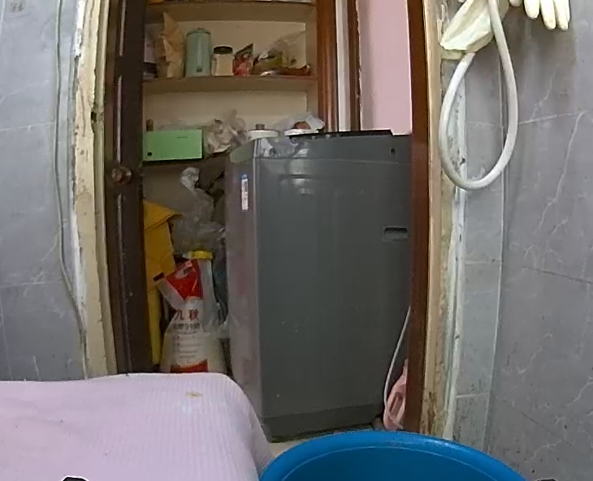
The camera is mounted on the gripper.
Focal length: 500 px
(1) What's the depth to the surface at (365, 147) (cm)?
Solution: 135 centimeters
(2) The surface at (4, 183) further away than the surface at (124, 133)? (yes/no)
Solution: No
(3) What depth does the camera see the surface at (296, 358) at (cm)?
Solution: 134 centimeters
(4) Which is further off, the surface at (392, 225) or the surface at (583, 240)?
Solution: The surface at (392, 225)
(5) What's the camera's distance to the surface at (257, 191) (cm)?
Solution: 128 centimeters
